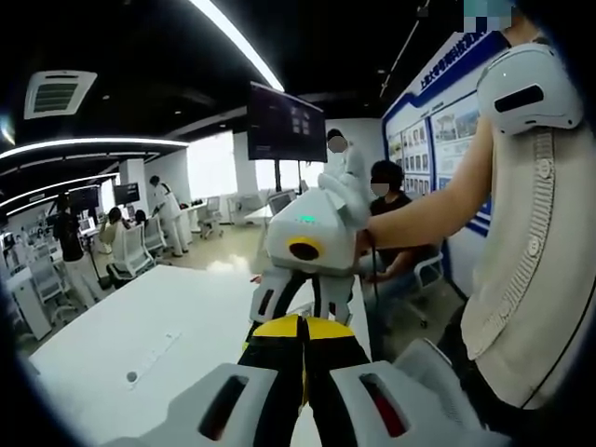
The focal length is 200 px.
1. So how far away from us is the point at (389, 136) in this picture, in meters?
3.699 meters
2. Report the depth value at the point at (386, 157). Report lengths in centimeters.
417.1 centimeters
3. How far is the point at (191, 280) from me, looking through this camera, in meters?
0.834 meters
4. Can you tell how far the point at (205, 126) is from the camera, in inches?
159.5 inches
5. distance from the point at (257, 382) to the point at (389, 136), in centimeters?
456.4 centimeters
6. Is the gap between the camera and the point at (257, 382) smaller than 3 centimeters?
No
